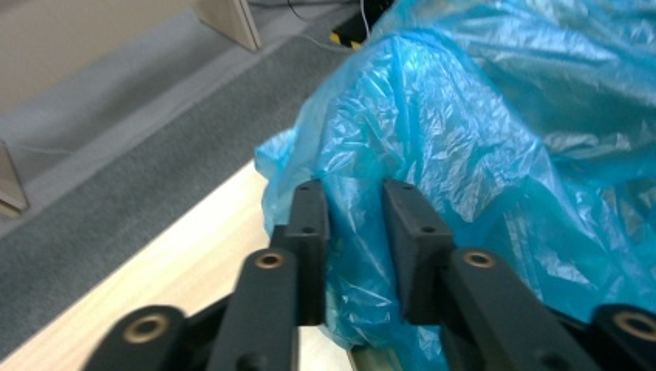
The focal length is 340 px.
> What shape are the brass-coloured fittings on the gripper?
They are round, like small rings.
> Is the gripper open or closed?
It is partly closed, with blue plastic between its fingers.
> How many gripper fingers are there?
Two fingers.
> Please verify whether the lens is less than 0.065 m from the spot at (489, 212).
No.
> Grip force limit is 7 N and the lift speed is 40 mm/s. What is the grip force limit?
7 N
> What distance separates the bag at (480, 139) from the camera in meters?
0.118
